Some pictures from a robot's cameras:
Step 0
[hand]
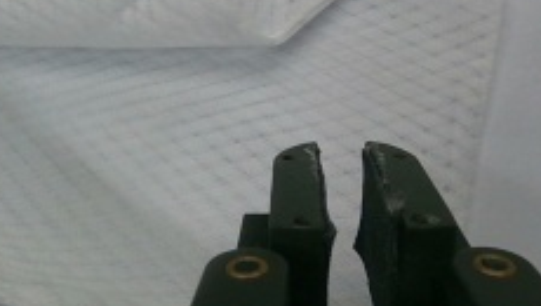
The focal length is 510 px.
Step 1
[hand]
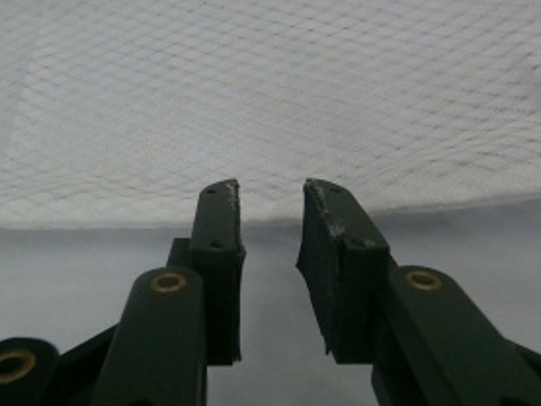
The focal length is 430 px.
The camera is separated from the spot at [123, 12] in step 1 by 181 mm.
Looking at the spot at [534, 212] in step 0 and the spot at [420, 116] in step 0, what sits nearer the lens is the spot at [534, 212] in step 0.
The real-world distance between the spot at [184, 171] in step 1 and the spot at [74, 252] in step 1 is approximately 45 mm.
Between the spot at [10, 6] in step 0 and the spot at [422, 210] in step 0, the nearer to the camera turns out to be the spot at [422, 210] in step 0.
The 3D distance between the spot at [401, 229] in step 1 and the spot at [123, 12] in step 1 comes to 148 mm.
